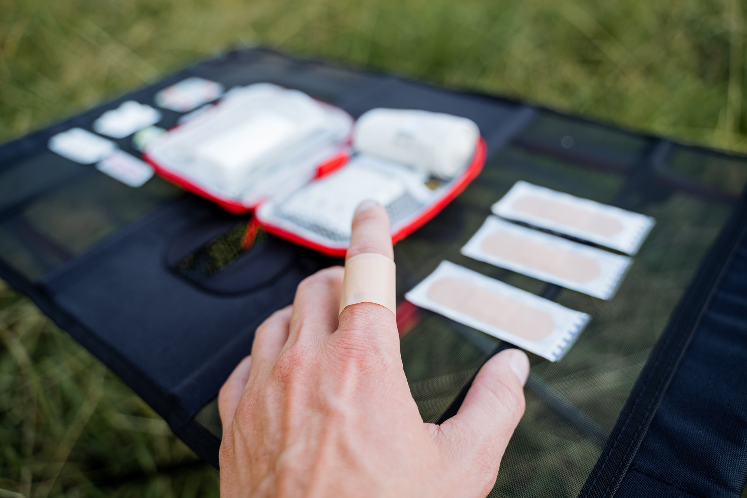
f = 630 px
how long the white medical packet at column 499, row 311 is? (in centimetres) Reply in plain English.

The length of the white medical packet at column 499, row 311 is about 8.3 cm.

From this photo, how wide is the white medical packet at column 499, row 311? (in centimetres) Reply in plain English.

A grasp on the white medical packet at column 499, row 311 requires a jaw opening of about 2.6 cm.

Which is more close to camera, the white medical packet at column 499, row 311 or the open first aid kit at column 320, row 163? Reply in plain English.

In the depth comparison of the white medical packet at column 499, row 311 and the open first aid kit at column 320, row 163, the closer one is the white medical packet.

